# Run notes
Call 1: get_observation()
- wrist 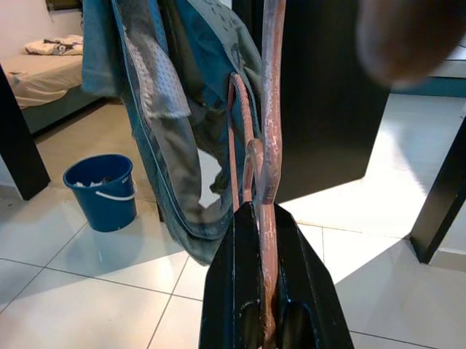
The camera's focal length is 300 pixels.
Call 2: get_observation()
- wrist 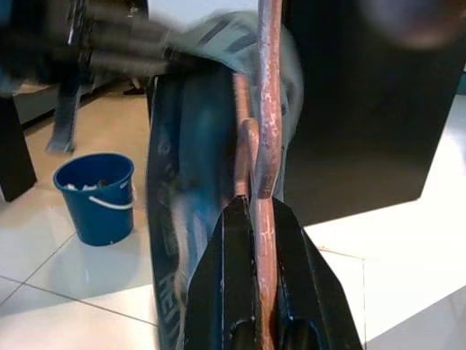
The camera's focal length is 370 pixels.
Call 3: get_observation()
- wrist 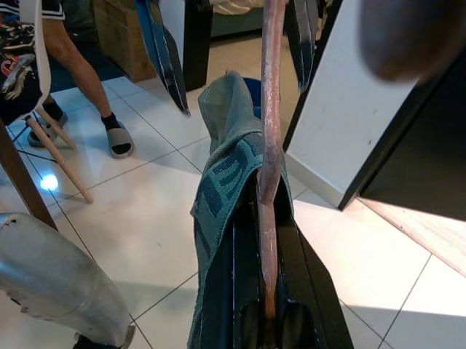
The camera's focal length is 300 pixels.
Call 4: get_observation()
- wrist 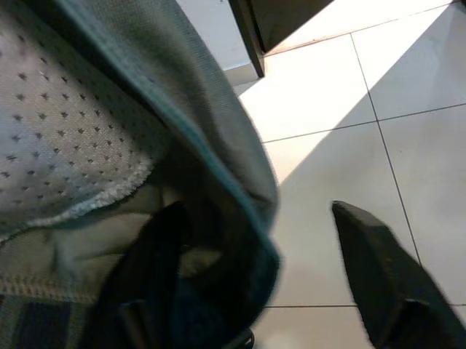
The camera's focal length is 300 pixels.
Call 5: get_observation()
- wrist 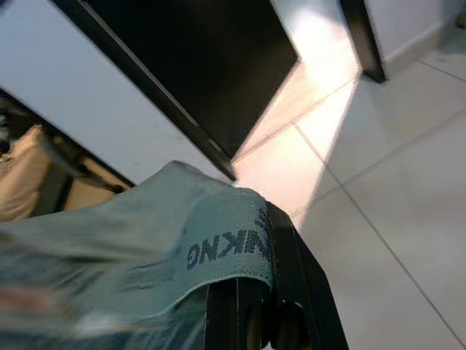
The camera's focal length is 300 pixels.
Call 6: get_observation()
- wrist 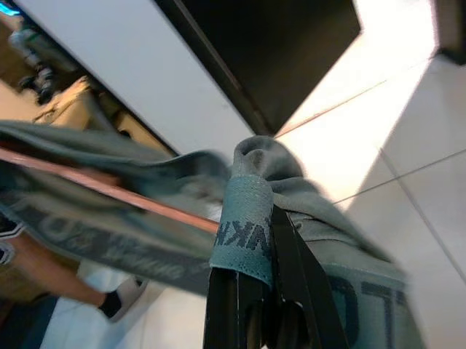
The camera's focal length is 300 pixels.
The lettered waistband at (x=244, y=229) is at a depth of 8.0 cm.
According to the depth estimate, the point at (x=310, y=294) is 6.6 cm from the camera.
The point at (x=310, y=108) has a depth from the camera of 130.3 cm.
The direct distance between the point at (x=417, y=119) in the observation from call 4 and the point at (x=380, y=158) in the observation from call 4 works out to 16.0 cm.
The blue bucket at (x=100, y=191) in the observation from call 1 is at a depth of 113.1 cm.
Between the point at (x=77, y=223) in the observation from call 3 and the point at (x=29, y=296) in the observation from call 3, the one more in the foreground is the point at (x=29, y=296) in the observation from call 3.
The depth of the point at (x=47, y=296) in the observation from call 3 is 38.0 cm.
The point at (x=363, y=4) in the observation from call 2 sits 96.1 cm from the camera.
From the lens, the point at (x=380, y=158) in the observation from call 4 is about 83.8 cm away.
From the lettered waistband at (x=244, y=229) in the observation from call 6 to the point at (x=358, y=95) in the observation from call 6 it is 125.4 cm.
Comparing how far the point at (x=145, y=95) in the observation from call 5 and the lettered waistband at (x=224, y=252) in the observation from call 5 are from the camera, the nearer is the lettered waistband at (x=224, y=252) in the observation from call 5.
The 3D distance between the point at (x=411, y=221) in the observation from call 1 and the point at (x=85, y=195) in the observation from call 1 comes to 134.3 cm.
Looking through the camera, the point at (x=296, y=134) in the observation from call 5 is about 125.2 cm away.
